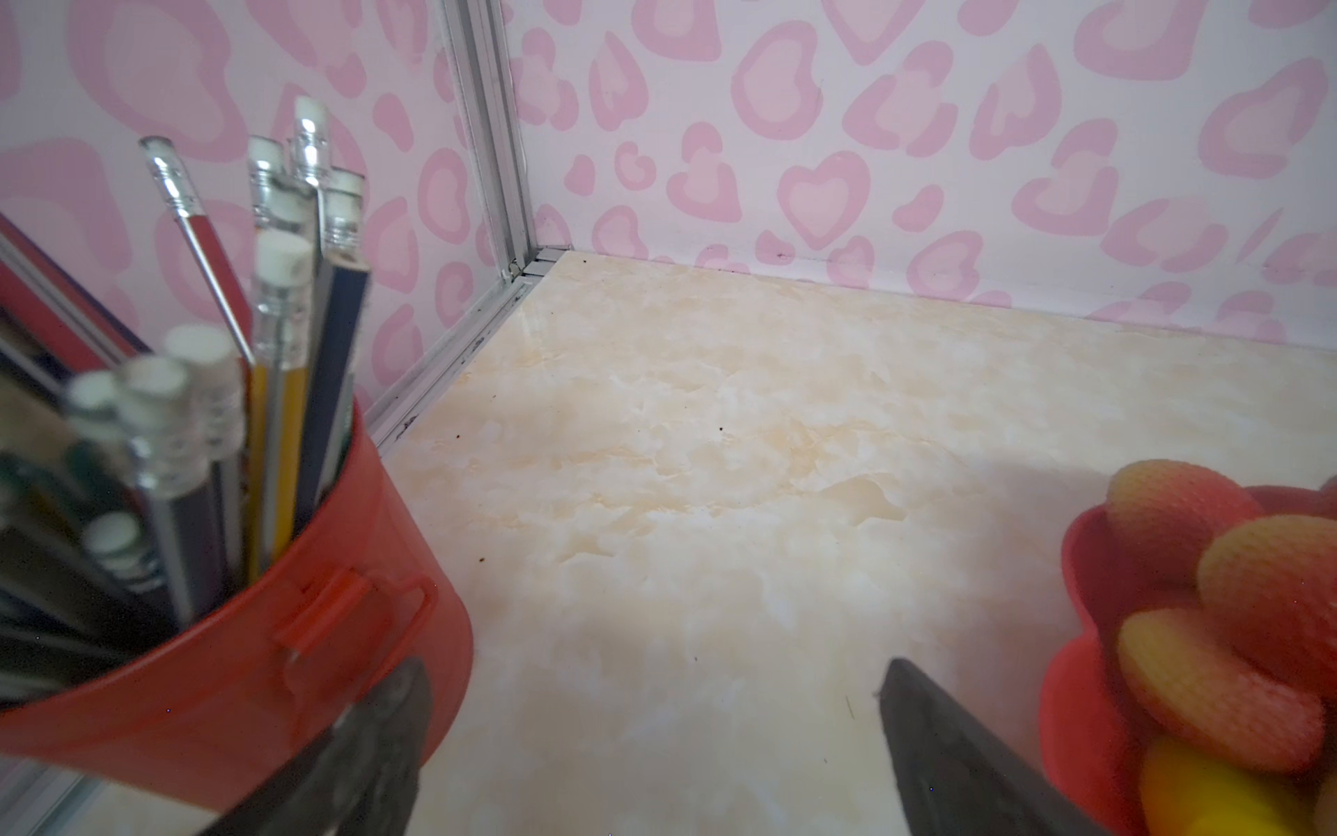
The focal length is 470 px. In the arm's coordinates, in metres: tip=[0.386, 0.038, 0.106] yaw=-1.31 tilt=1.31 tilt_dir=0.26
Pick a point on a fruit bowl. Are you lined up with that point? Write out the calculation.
Fruit bowl: pixel (1097, 733)
Spot straight below the gripper: (646, 808)
Error right in the image ≈ 0.144 m
Error up in the image ≈ 0.011 m
Image right, in the arm's axes = (cos(yaw), sin(yaw)) = (cos(-1.31), sin(-1.31)) = (0.258, -0.966)
Image up, in the arm's axes = (-sin(yaw), cos(yaw)) = (0.966, 0.258)
Move = error right · image right + error up · image up = 0.144 · (0.258, -0.966) + 0.011 · (0.966, 0.258) = (0.048, -0.136) m
New position = tip + move = (0.386, 0.038) + (0.048, -0.136) = (0.434, -0.098) m
Distance to move = √(0.048² + (-0.136)²) = 0.144 m
Lined up (within 0.02 m)? 0.144 ≥ 0.02, so no
